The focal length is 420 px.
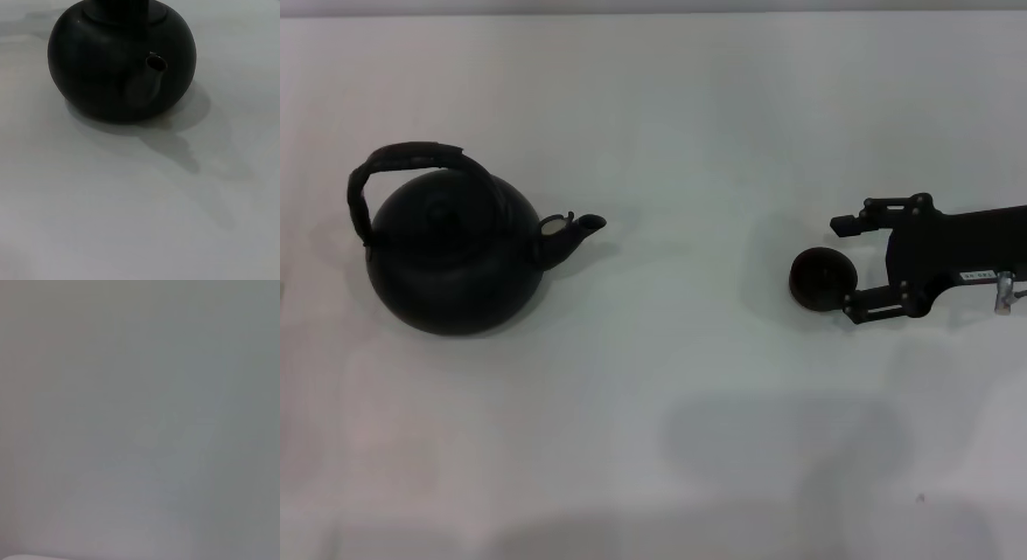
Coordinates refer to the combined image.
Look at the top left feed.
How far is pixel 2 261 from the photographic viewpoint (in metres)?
0.25

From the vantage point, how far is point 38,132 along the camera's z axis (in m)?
0.35

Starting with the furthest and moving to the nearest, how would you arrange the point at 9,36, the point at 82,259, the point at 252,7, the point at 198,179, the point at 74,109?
the point at 252,7
the point at 9,36
the point at 74,109
the point at 198,179
the point at 82,259

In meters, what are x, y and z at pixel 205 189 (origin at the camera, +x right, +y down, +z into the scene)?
(0.047, 0.036, 0.306)

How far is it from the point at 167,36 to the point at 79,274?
19.3 centimetres

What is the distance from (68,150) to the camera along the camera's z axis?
337mm

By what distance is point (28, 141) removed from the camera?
345 millimetres

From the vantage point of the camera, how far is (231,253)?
10.31 inches

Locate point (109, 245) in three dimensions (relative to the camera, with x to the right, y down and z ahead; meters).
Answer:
(-0.019, 0.066, 0.264)

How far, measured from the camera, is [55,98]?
0.40 m

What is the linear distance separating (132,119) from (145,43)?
0.217ft

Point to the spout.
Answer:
(147, 75)

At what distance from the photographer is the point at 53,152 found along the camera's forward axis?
0.34 metres

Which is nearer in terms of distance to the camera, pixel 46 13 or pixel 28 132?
pixel 28 132

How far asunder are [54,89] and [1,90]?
48mm

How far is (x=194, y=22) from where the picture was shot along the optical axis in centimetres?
55.2

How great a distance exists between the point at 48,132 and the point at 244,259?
18.7 centimetres
